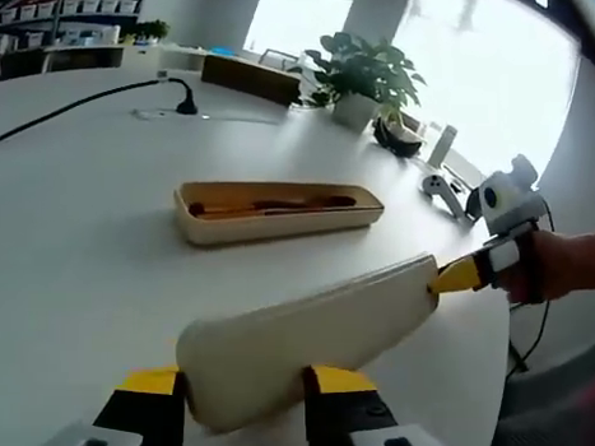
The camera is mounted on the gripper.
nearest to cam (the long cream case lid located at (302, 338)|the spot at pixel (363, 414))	The spot at pixel (363, 414)
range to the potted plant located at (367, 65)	30.6 in
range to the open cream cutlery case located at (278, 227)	8.6 in
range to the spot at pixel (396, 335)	6.5 in
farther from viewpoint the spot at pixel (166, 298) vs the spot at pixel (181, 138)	The spot at pixel (181, 138)
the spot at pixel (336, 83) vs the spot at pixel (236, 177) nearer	The spot at pixel (236, 177)
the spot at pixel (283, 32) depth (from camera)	123.6 in
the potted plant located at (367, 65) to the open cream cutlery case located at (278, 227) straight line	32.2 in
